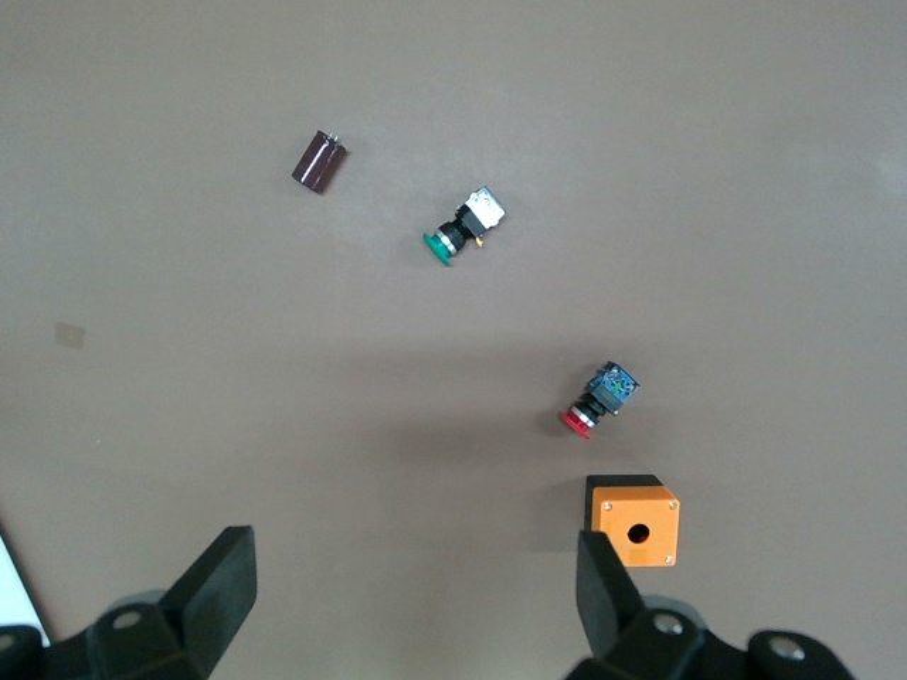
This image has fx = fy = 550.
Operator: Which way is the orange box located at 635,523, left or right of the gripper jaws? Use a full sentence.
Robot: The orange box located at 635,523 is positioned to the gripper's right.
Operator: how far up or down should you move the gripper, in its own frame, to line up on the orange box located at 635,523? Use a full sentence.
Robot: The up/down offset of the orange box located at 635,523 from the tool axis, in the gripper's frame, is 16.0 centimeters down.
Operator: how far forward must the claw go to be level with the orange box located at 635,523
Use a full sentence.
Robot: The axial distance from the jaws to the orange box located at 635,523 is 35.2 centimeters.
